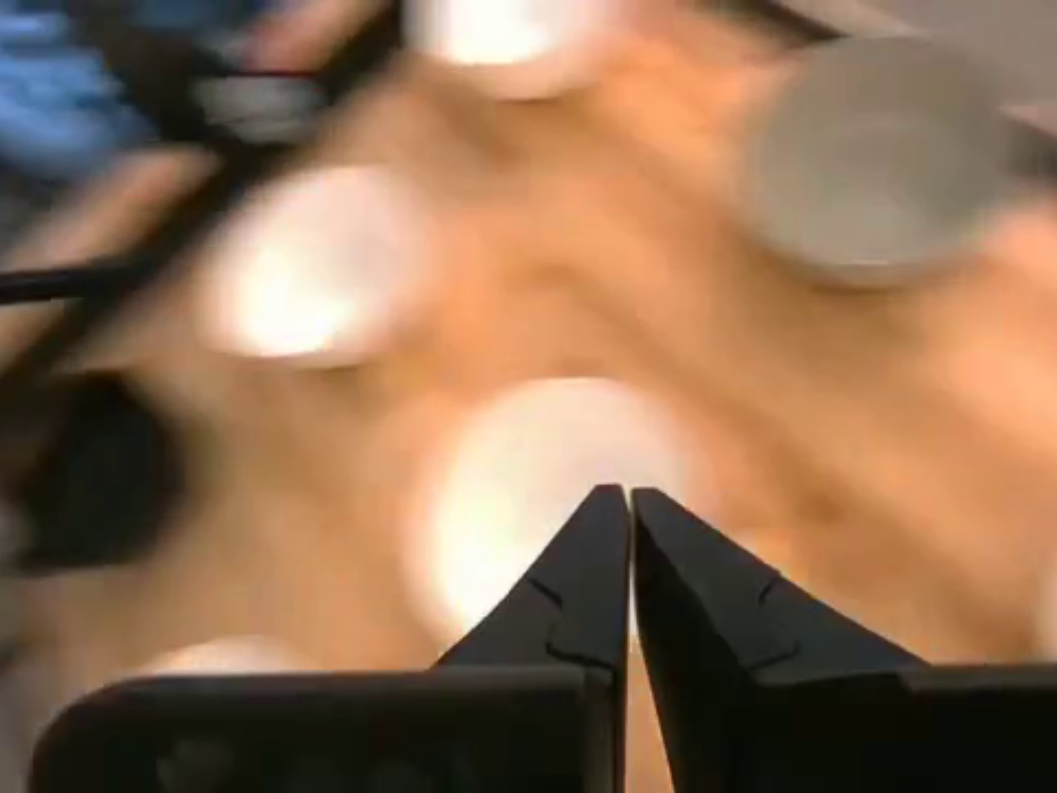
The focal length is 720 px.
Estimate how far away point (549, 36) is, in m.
0.600
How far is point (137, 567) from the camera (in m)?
0.534
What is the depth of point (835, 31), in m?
0.496
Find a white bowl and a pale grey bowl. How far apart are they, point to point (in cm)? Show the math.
White bowl: pixel (318, 265), depth: about 56.0 cm
Pale grey bowl: pixel (879, 177), depth: about 45.6 cm
Gap across the image: about 39.9 cm
Depth gap = 56.0 - 45.6 = 10.4 cm
Straight-line distance = sqrt(gap across the image^2 + depth gap^2) = sqrt(39.9^2 + 10.4^2) = 41.2 cm
